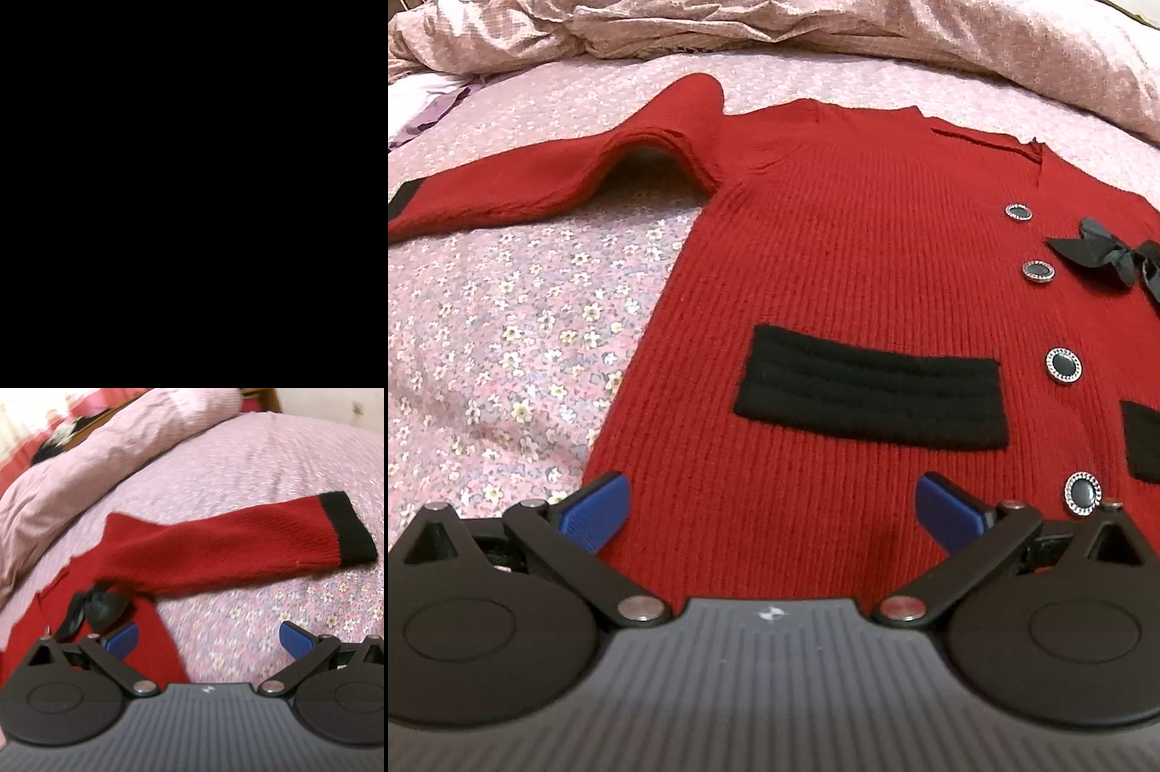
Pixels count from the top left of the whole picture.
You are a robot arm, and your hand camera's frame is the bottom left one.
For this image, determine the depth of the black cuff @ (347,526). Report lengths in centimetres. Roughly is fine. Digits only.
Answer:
18
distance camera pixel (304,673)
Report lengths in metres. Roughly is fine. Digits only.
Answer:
0.06
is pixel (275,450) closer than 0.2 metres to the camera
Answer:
No
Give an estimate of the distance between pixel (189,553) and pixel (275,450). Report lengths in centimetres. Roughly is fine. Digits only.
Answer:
29
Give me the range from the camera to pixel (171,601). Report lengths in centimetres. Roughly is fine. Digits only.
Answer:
26
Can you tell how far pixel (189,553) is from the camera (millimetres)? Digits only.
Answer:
260
